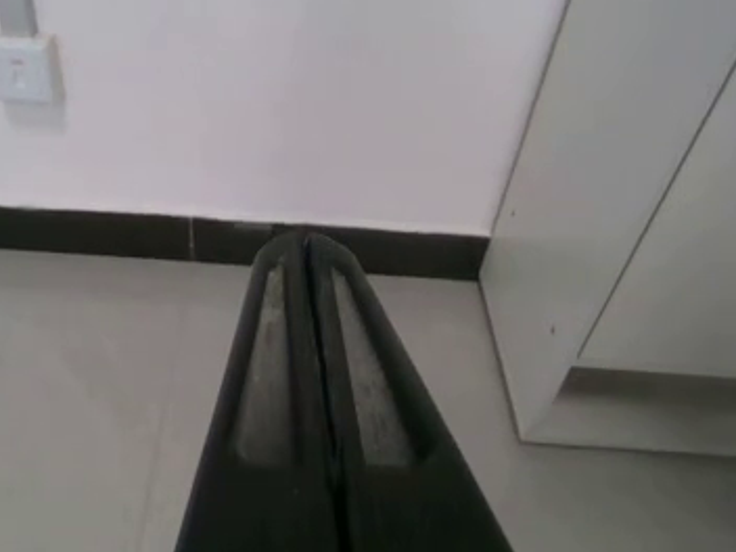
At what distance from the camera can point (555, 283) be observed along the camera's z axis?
78.7cm

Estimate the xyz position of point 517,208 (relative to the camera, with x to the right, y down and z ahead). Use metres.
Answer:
(0.182, -0.085, 0.901)

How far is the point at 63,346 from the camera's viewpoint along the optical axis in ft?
2.656

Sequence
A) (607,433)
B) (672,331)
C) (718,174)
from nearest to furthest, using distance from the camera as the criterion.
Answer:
1. (718,174)
2. (672,331)
3. (607,433)

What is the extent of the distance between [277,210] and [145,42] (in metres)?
0.277

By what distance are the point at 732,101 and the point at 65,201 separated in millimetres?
748

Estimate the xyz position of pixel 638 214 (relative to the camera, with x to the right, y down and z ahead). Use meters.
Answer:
(0.229, -0.053, 0.635)

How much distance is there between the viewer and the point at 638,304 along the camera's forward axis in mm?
694

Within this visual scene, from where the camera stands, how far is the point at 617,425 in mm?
865

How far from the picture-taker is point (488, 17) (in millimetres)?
795

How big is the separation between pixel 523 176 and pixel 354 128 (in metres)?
0.217

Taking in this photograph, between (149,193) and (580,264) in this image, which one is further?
(149,193)

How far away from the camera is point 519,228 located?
89.0 cm

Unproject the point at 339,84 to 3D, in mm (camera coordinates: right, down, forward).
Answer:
(-37, -229, 821)

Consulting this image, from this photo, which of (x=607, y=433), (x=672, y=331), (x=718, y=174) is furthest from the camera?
(x=607, y=433)

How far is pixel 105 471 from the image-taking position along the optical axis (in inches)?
28.11

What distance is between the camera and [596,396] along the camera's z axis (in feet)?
2.900

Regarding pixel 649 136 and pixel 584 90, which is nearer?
pixel 649 136

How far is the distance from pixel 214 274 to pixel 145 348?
158 millimetres

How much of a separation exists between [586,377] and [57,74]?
0.736m

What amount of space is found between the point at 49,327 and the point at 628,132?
0.692m

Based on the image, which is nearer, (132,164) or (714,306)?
(714,306)

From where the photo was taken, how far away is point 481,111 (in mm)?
868
